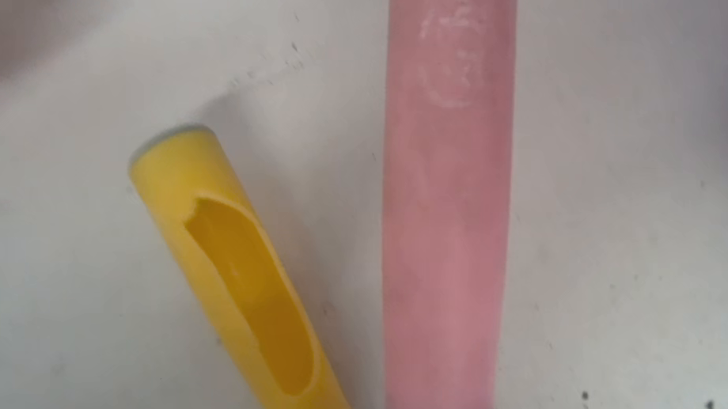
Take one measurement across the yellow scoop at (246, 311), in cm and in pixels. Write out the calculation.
Actual span ≈ 2.4 cm
Edge pixels: (215, 329), (293, 286)
Span in the image = √((293 − 215)² + (329 − 286)²) = 89 px
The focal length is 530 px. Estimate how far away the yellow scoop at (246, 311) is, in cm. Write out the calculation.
Distance from the camera = focal length × actual span ÷ span in the image = 530 × 2.4 ÷ 89 = 14.3 cm
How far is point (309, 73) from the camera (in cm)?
18.0
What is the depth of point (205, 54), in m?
0.189
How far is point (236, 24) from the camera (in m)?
0.191
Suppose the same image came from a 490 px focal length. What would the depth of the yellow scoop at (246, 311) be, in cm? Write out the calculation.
Distance from the camera = focal length × actual span ÷ span in the image = 490 × 2.4 ÷ 89 = 13.2 cm
